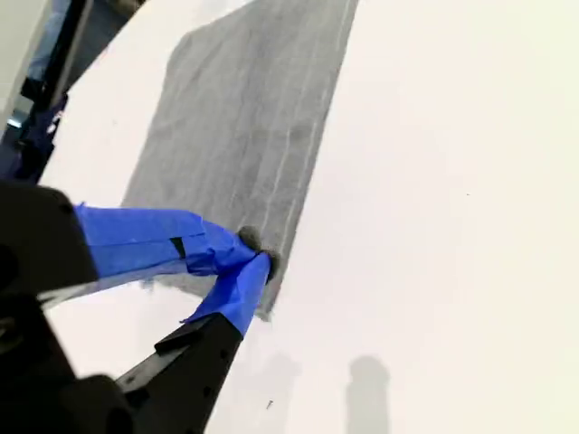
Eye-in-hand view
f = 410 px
**what depth is the surface at (x=495, y=48) at
Options: 9.9 centimeters | 4.5 centimeters | 21.7 centimeters | 47.7 centimeters**
21.7 centimeters

**What distance separates the surface at (x=541, y=385) from the camera?
Options: 15.7 centimeters | 4.3 centimeters | 10.2 centimeters | 6.6 centimeters**
15.7 centimeters

**Find the distance between the surface at (x=495, y=48) and the surface at (x=349, y=31).
Options: 8.0 centimeters | 5.3 centimeters | 3.5 centimeters | 11.9 centimeters**
11.9 centimeters

